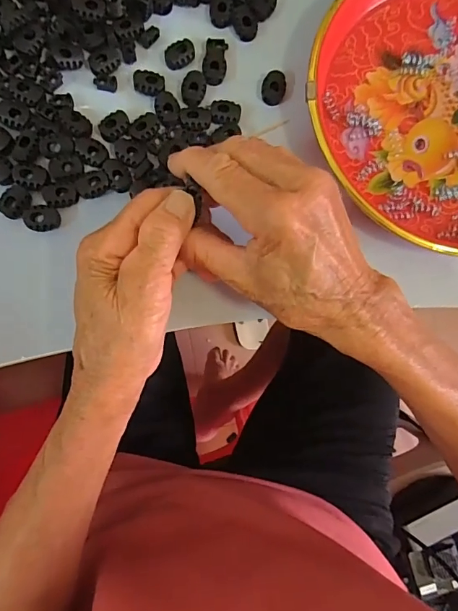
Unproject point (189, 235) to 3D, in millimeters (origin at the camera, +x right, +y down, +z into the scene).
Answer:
(-22, -39, 233)

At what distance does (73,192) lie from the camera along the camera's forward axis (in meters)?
0.276

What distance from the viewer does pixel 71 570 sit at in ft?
0.824

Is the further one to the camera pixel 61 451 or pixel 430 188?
pixel 430 188

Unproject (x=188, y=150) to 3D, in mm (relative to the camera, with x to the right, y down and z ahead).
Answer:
(-22, -84, 228)

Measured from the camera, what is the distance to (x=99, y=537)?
310 mm

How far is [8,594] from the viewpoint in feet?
0.764

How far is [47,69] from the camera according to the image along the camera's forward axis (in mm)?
284

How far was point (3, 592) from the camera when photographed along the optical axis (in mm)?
232

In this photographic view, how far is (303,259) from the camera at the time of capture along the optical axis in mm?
206

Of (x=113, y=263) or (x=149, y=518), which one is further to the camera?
(x=149, y=518)

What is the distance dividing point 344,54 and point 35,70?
0.713 feet

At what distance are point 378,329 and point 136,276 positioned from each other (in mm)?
131

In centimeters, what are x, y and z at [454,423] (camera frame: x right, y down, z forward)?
(13.1, 6.8, 24.4)

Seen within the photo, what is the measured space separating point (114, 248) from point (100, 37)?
6.61 inches

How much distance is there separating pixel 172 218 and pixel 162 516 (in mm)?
244

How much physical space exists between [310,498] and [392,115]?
0.334m

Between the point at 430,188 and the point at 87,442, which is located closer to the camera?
the point at 87,442

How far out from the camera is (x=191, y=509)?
0.343 metres

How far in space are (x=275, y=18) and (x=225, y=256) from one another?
0.659 feet

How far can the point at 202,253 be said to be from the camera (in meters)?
0.235

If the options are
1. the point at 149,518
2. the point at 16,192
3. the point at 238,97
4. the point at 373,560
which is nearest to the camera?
the point at 16,192

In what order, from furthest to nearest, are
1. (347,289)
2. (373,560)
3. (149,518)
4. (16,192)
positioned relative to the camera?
(373,560) > (149,518) > (16,192) > (347,289)
